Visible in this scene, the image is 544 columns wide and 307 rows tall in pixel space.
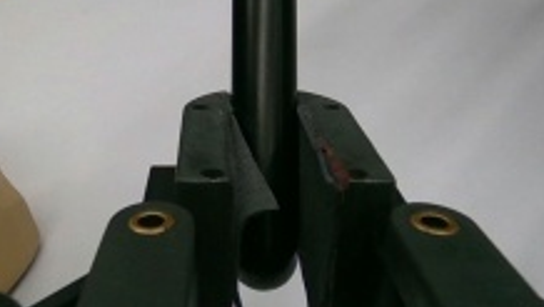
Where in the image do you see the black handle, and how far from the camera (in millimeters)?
(265, 1), 87 millimeters

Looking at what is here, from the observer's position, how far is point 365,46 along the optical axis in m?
0.248

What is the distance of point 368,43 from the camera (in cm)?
24.9

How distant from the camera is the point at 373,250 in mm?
73

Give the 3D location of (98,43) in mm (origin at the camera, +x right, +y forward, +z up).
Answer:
(-98, 292, 62)

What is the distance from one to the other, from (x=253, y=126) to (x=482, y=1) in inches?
8.15

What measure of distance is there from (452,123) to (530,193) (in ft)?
0.123

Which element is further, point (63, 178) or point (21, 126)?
point (21, 126)

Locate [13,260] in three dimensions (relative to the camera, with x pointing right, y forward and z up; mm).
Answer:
(-87, 177, -36)

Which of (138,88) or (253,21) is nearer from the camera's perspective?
(253,21)

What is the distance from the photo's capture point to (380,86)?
0.227 m

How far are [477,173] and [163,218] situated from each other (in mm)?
143

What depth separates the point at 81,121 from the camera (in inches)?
9.66

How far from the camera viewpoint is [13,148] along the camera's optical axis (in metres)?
0.239

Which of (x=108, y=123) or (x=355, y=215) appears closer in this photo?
(x=355, y=215)

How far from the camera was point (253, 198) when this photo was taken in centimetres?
8.1

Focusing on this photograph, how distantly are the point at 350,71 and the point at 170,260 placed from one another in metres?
0.186

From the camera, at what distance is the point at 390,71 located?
9.18 inches
